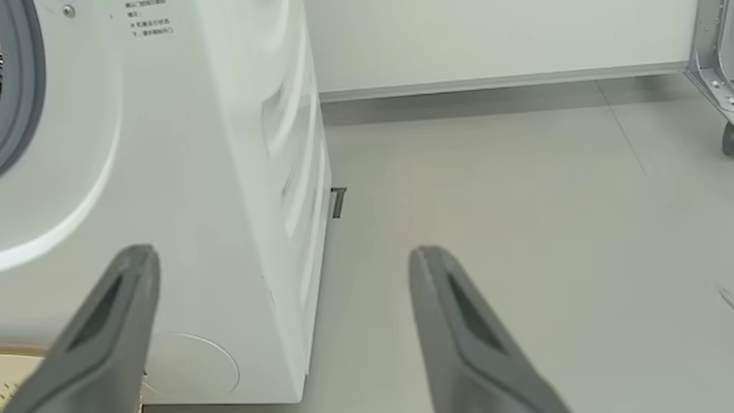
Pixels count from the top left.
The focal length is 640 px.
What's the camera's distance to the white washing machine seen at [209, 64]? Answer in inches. Looks like 17.2 inches.
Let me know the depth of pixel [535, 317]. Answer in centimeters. Its depth is about 76.9 centimeters.
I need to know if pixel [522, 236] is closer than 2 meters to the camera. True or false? true
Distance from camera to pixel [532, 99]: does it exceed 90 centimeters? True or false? true
